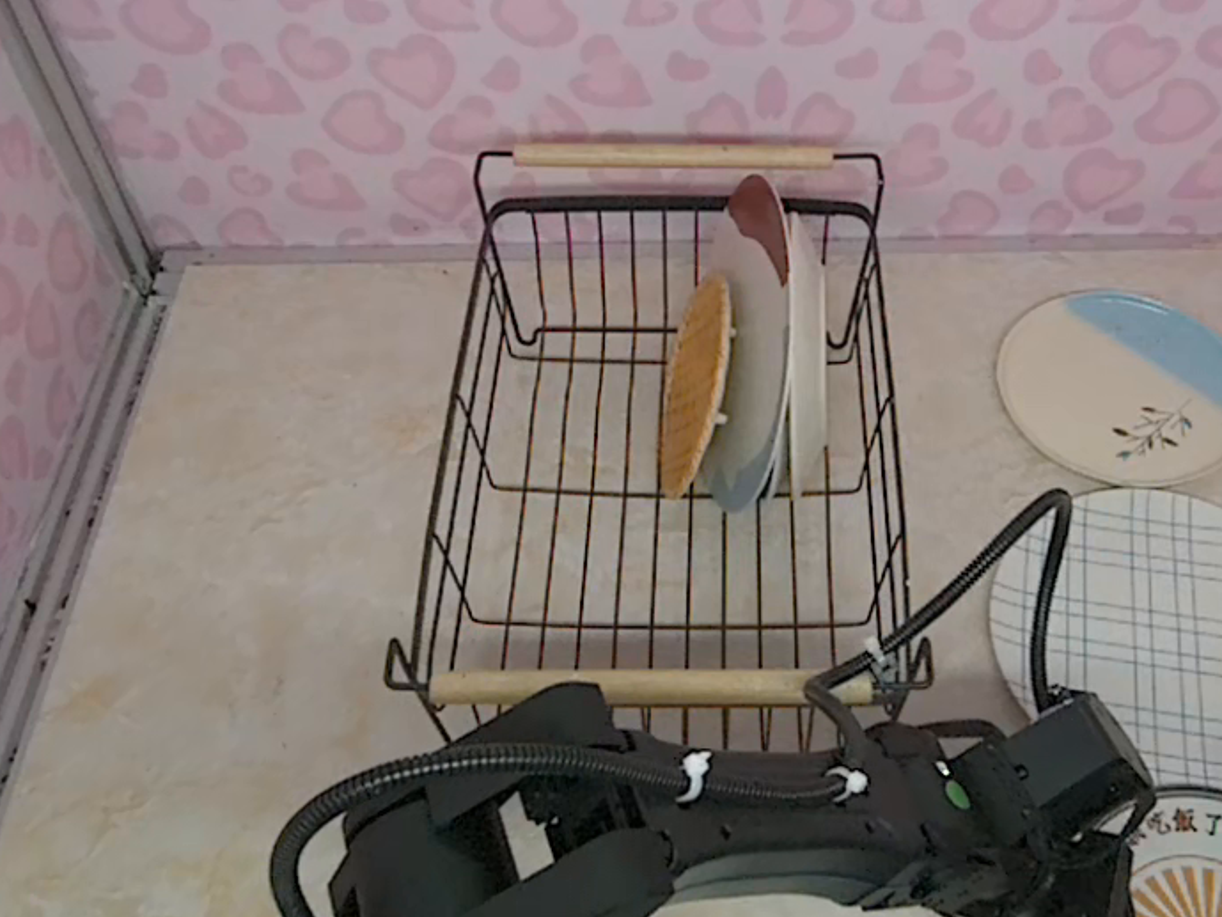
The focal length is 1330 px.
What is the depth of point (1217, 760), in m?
0.915
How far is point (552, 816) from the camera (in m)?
0.539
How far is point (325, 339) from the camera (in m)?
1.183
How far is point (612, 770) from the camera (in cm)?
52.0
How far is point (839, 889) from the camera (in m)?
0.611
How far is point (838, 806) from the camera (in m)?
0.582
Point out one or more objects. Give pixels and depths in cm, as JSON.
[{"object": "cream blue plate", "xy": [1111, 387], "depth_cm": 112.2}]
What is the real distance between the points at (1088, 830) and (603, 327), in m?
0.572
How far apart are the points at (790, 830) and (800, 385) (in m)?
0.406
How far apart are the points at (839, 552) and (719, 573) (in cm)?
9.7
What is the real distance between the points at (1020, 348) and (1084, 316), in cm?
7.4
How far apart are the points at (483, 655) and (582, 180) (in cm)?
44.5
